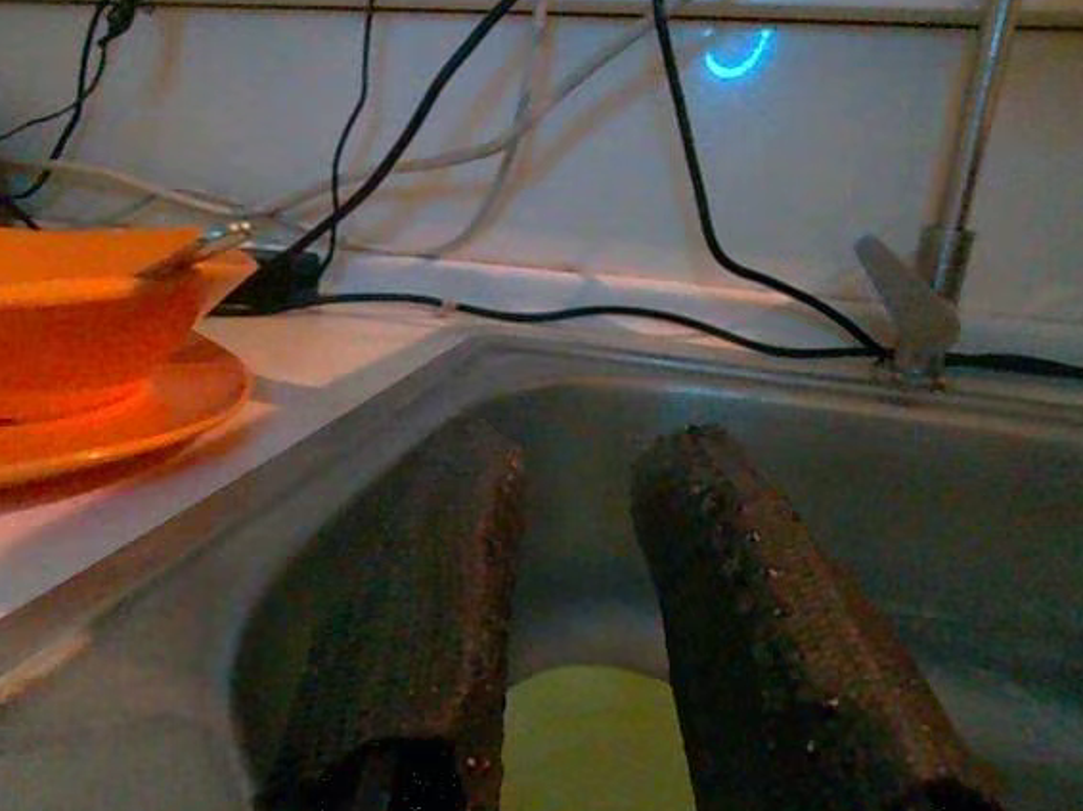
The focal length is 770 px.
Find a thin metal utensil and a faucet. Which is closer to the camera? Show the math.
Thin metal utensil: at (228, 236), depth ≈ 26.3 cm
Faucet: at (921, 297), depth ≈ 39.3 cm
Depths: 26.3 < 39.3
Closer: thin metal utensil
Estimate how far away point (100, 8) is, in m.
0.54
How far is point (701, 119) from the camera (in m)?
0.46
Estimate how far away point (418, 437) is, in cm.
32.6
